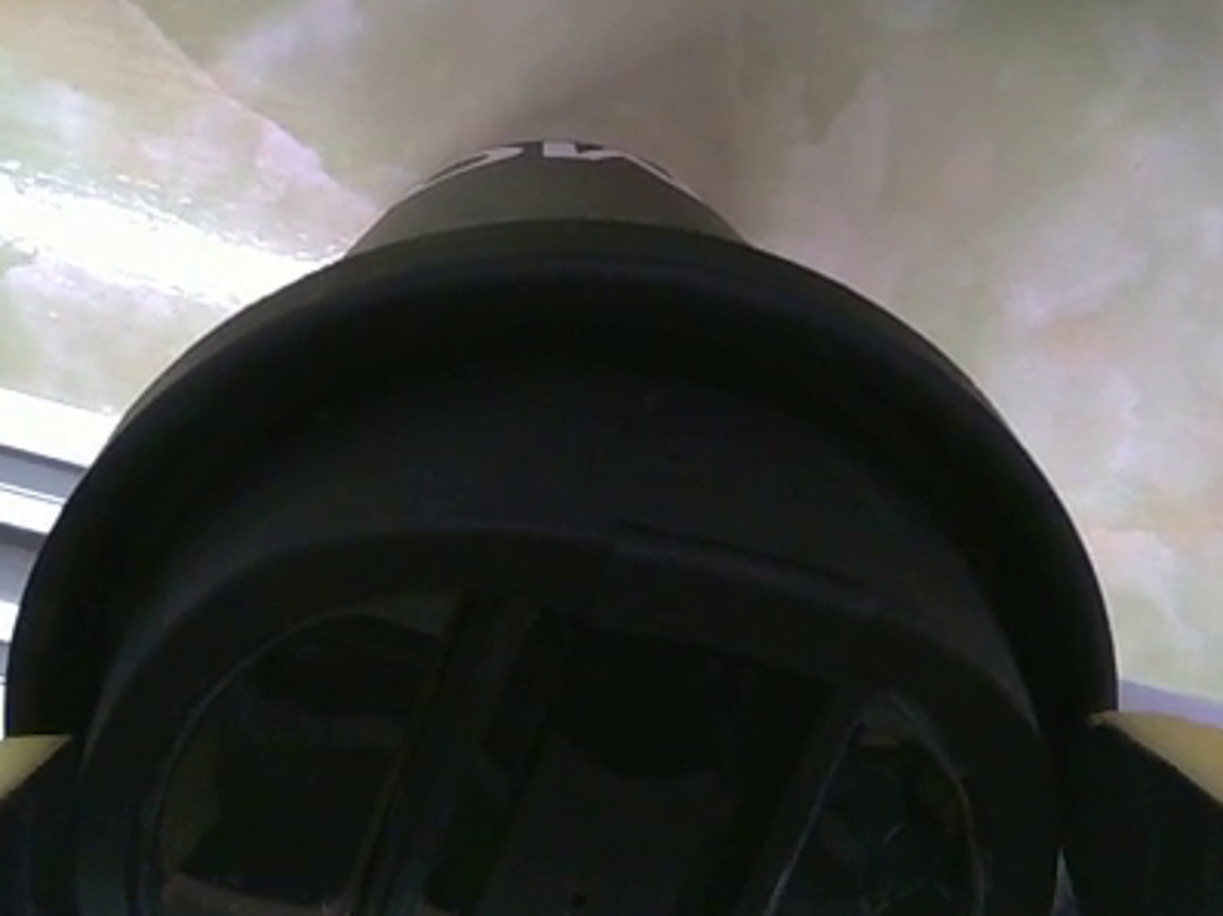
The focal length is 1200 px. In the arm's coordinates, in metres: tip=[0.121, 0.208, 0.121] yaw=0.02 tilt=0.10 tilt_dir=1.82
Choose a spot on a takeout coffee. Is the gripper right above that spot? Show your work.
Takeout coffee: pixel (554, 496)
Spot straight below the gripper: (584, 781)
Error right in the image ~ -0.001 m
Error up in the image ~ 0.028 m
Image right, in the arm's axes = (cos(yaw), sin(yaw)) = (cos(0.02), sin(0.02)) = (1.000, 0.020)
Image up, in the arm's axes = (-sin(yaw), cos(yaw)) = (-0.020, 1.000)
Move = error right * image right + error up * image up = -0.001 * (1.000, 0.020) + 0.028 * (-0.020, 1.000) = (-0.002, 0.028) m
New position = tip + move = (0.121, 0.208) + (-0.002, 0.028) = (0.119, 0.236) m
Distance to move = sqrt((-0.002)**2 + 0.028**2) = 0.028 m
Lined up (within 0.02 m)? 0.028 >= 0.02, so no
